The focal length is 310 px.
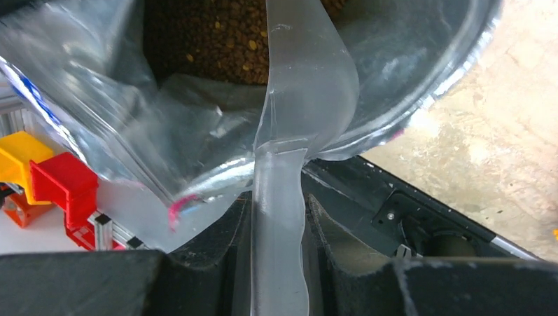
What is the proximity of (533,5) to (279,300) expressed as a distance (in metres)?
0.334

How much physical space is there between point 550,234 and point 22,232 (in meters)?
3.315

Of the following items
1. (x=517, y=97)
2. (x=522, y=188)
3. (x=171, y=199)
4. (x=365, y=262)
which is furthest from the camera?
(x=522, y=188)

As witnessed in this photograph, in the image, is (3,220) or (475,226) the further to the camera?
(3,220)

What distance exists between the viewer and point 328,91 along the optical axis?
0.120m

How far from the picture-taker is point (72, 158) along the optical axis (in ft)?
2.350

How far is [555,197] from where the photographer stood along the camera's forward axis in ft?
1.067

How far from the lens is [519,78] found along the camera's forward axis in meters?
0.295

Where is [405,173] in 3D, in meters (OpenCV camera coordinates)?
(0.163, 0.020, 0.390)

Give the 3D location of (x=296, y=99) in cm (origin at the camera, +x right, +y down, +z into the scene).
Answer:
(0.7, -2.2, 11.6)

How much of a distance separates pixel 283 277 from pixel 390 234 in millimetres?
346

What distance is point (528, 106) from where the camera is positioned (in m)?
0.302

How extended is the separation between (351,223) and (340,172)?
0.085 m

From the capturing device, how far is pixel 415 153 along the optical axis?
0.373m

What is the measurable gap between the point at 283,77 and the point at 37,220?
329.5cm

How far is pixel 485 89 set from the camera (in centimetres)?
31.2

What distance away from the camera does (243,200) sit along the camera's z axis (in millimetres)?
126

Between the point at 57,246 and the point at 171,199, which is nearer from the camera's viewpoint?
the point at 171,199

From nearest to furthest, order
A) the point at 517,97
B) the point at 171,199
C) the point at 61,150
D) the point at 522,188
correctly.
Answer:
the point at 171,199 → the point at 517,97 → the point at 522,188 → the point at 61,150

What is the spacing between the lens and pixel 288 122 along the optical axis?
0.118 m

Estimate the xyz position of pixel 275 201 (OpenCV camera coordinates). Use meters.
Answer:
(-0.001, 0.017, 0.121)

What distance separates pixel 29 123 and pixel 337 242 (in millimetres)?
929
